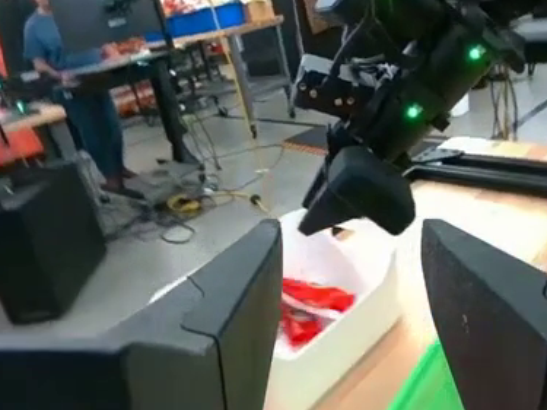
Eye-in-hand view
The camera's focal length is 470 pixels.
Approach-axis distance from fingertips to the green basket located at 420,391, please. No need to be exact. ~0.13 meters.
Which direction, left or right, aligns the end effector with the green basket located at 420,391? Right.
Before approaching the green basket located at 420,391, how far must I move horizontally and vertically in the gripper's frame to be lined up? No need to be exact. 0.06 meters to the right, then 0.19 meters down.
